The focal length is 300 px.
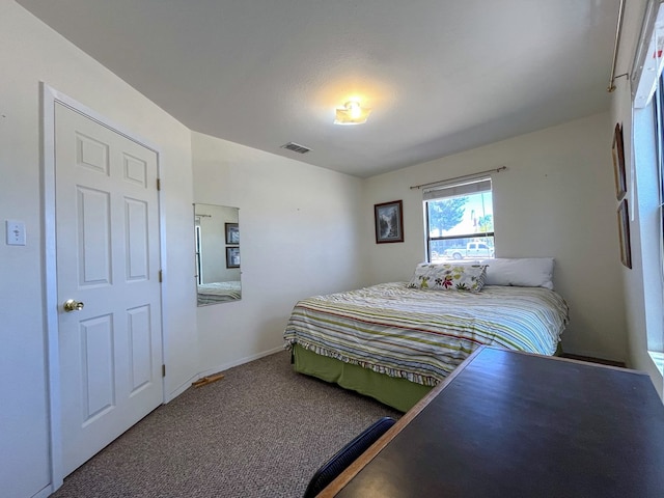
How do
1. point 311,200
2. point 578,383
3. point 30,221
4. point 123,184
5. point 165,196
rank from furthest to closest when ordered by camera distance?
point 311,200
point 165,196
point 123,184
point 30,221
point 578,383

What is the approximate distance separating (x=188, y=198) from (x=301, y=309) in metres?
1.47

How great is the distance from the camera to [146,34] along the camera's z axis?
166cm

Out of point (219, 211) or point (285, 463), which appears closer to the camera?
point (285, 463)

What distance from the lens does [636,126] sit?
1.45 meters

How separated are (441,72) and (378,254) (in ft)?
9.59

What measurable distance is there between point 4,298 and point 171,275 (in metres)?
1.20

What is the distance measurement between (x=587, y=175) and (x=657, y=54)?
221 cm

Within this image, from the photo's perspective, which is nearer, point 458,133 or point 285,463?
point 285,463

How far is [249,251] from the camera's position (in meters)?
3.32

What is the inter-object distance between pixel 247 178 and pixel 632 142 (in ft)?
9.99

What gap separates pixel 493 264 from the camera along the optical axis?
3.33m

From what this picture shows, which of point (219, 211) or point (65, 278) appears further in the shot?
point (219, 211)

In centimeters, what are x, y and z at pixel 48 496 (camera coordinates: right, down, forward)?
(-138, 120, 146)

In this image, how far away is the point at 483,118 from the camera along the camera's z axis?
2816mm

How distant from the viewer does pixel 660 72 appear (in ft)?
3.86

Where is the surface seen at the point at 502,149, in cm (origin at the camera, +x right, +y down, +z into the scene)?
(195, -113, 344)

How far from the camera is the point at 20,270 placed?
1.42 metres

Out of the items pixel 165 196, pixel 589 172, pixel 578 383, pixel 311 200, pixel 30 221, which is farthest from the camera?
pixel 311 200

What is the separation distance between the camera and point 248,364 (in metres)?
3.14

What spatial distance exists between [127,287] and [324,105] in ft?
6.61

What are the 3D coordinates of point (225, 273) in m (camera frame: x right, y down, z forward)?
(-1.09, 0.25, 3.09)

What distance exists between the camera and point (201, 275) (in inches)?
115
